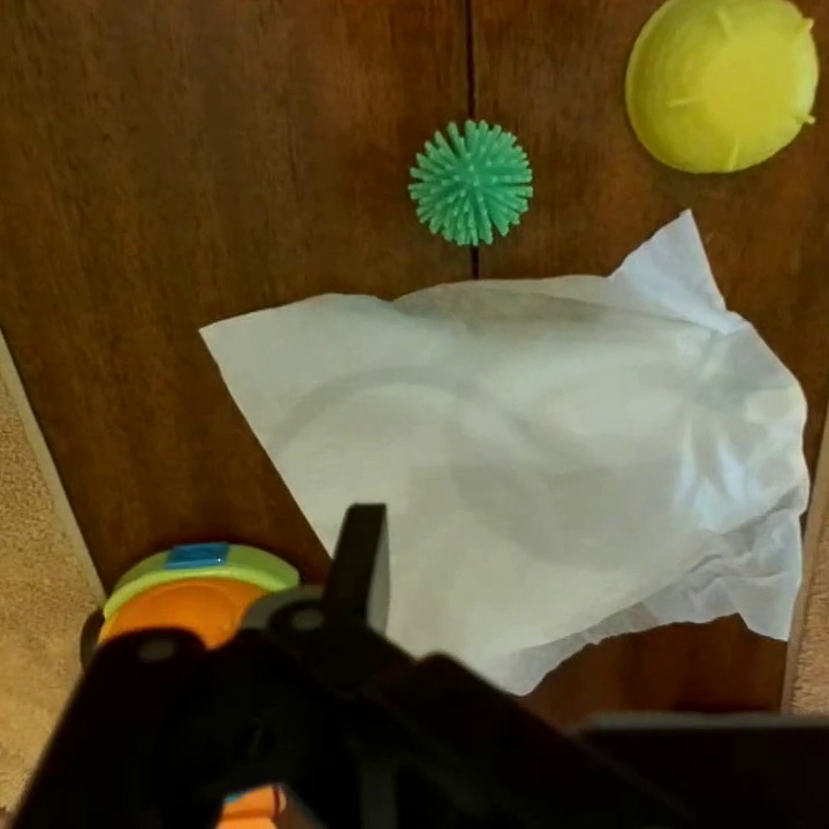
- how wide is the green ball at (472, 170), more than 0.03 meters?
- yes
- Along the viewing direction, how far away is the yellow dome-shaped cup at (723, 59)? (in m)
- 0.249 meters, roughly.
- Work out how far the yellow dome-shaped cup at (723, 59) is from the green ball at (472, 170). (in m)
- Best guess: 0.086 meters.
